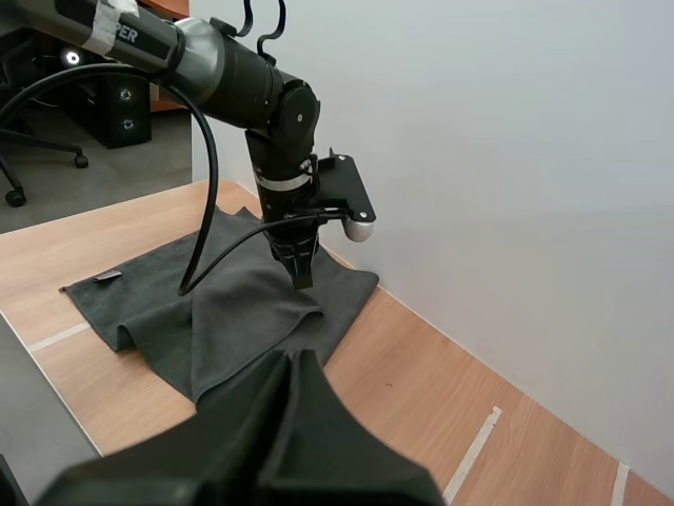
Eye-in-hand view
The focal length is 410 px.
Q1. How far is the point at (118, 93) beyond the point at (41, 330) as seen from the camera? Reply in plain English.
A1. Close to 147.2 cm.

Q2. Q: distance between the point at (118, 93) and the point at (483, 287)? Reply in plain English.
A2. That's roughly 205.8 cm.

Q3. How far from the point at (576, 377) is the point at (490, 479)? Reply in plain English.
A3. Roughly 17.7 cm in a straight line.

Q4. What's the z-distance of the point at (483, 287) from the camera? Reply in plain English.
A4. Estimated at 56.7 cm.

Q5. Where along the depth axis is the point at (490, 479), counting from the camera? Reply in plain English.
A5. The point at (490, 479) sits about 47.6 cm away.

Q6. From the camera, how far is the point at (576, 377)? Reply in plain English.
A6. 53.1 cm.

